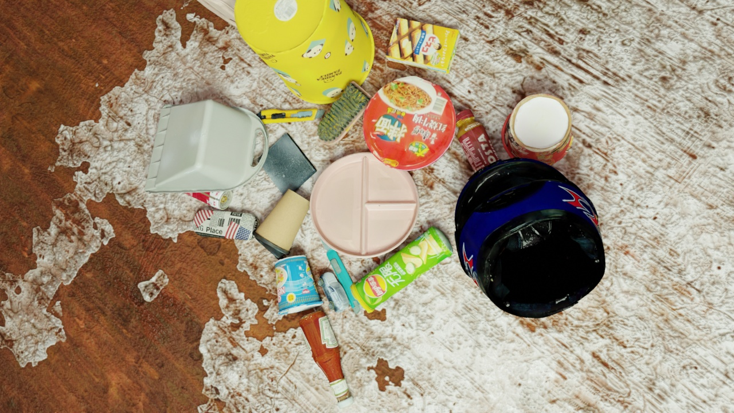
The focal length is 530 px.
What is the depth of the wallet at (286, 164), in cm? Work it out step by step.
Opposite edges: (270, 146), (301, 185)
True span across the line of sight ≈ 11.3 cm
Apparent span = √((301 − 270)² + (185 − 146)²) = 50 px
Distance from the camera = focal length × true span / apparent span = 530 × 11.3 / 50 = 119.8 cm
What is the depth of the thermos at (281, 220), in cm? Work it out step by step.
Opposite edges: (305, 198), (266, 248)
True span across the line of sight ≈ 13.8 cm
Apparent span = √((305 − 266)² + (248 − 198)²) = 63 px
Distance from the camera = focal length × true span / apparent span = 530 × 13.8 / 63 = 116.1 cm
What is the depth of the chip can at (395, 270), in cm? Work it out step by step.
Opposite edges: (358, 301), (446, 236)
True span across the line of sight ≈ 22.4 cm
Apparent span = √((446 − 358)² + (301 − 236)²) = 109 px
Distance from the camera = focal length × true span / apparent span = 530 × 22.4 / 109 = 108.9 cm
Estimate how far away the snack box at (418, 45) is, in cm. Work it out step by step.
Opposite edges: (390, 38), (454, 51)
True span across the line of sight ≈ 13.9 cm
Apparent span = √((454 − 390)² + (51 − 38)²) = 65 px
Distance from the camera = focal length × true span / apparent span = 530 × 13.9 / 65 = 113.3 cm
